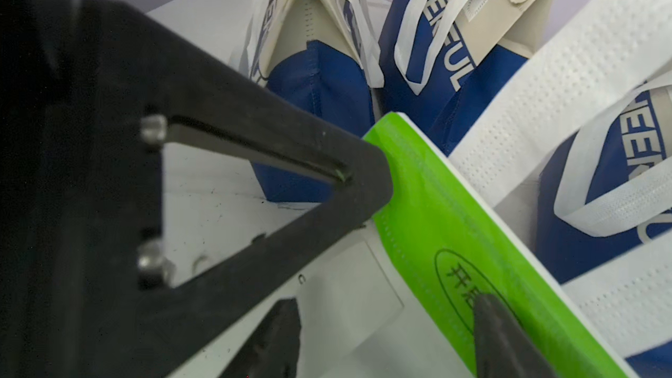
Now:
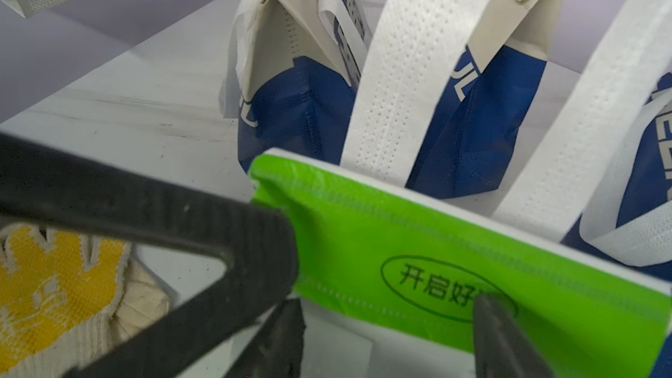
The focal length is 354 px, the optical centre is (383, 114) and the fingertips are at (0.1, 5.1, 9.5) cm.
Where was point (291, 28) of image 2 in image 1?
[308, 13]
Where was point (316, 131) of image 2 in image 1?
[320, 112]
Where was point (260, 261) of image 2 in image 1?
[372, 178]
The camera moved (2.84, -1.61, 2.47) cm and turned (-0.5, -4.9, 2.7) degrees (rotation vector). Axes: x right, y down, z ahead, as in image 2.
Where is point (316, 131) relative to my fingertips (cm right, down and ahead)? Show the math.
Match in image 1: (320, 112)
Lens distortion: small
Without the rotation = (320, 112) rotated by (0.5, 4.9, -2.7) degrees = (351, 111)
Disparity in x = 351 - 316 = 35 px
Pixels from centre = 351 - 383 = -32 px
Depth = (focal length * move right - pixels from centre * move ahead) / disparity = (354 * 2.84 - (-32) * 2.47) / 35 = (1005.36 - (-79.04)) / 35 = 1084.4 / 35 = 31.0 cm
Right of the camera = (x - centre x) * depth / focal length = (316 - 383) * 31.0 / 354 = -5.9 cm
Down from the camera = (y - centre y) * depth / focal length = (131 - 114) * 31.0 / 354 = 1.5 cm
Offset = (right, down, depth) - fingertips = (-5.9, 1.5, 31.0) - (0.1, 5.1, 9.5) = (-6.0, -3.6, 21.5) cm
Between the fingers? no
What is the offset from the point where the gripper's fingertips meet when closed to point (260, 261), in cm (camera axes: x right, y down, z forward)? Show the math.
Match in image 1: (372, 178)
Lens distortion: small
Without the rotation = (372, 178) rotated by (0.5, 4.9, -2.7) degrees = (405, 175)
Disparity in x = 405 - 260 = 145 px
Pixels from centre = 405 - 383 = 22 px
Depth = (focal length * move right - pixels from centre * move ahead) / disparity = (354 * 2.84 - 22 * 2.47) / 145 = (1005.36 - 54.34) / 145 = 951.02 / 145 = 6.6 cm
Right of the camera = (x - centre x) * depth / focal length = (260 - 383) * 6.6 / 354 = -2.3 cm
Down from the camera = (y - centre y) * depth / focal length = (261 - 114) * 6.6 / 354 = 2.7 cm
Offset = (right, down, depth) - fingertips = (-2.3, 2.7, 6.6) - (0.1, 5.1, 9.5) = (-2.4, -2.4, -2.9) cm
Between the fingers? no
